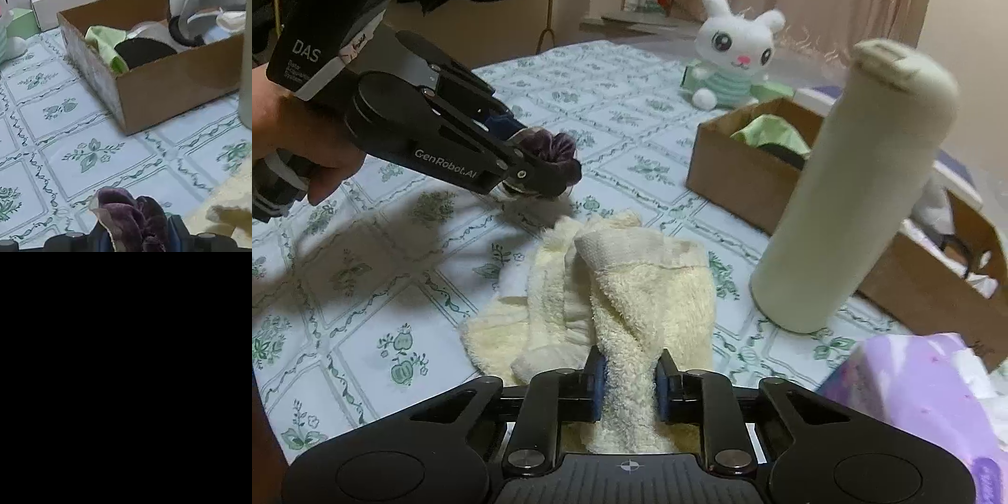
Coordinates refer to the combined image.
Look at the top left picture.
At what distance from the camera does the purple scrunchie at (135, 241) appear? [cm] Tell me briefly.
Depth: 13.1 centimetres.
Depth-wise, the spot at (124, 241) or the cardboard box at (175, 87): which comes first? Tell me briefly.
Going with the spot at (124, 241).
Depth of the spot at (135, 16) from the viewer? [cm] Tell me briefly.
Roughly 44.9 centimetres.
So how far is the cardboard box at (175, 87) from the purple scrunchie at (135, 241)? [cm] Tell me briefly.
My estimate is 17.0 centimetres.
